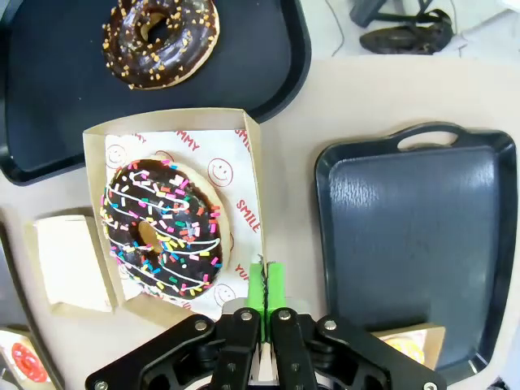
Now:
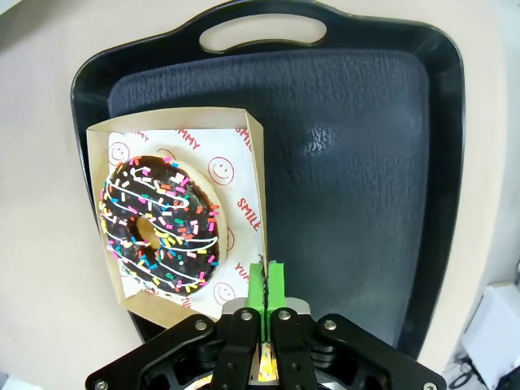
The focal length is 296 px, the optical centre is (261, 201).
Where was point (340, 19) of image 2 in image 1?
[465, 134]
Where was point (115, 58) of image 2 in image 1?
[346, 149]
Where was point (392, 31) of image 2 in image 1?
[485, 137]
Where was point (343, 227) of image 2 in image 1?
[459, 252]
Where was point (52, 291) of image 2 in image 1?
hidden
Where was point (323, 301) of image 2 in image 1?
[446, 304]
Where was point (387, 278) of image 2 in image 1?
[480, 283]
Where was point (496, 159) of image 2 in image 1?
out of view
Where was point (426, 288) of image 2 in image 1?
[500, 285]
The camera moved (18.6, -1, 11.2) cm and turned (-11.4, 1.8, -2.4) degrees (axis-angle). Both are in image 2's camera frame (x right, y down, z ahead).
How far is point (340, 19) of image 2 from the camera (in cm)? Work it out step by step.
Match in image 1: (465, 134)
Lens distortion: too large to triangulate
Estimated depth ≈ 16.0 cm
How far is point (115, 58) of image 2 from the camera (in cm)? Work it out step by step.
Match in image 1: (346, 149)
Lens distortion: too large to triangulate
Estimated depth ≈ 17.3 cm
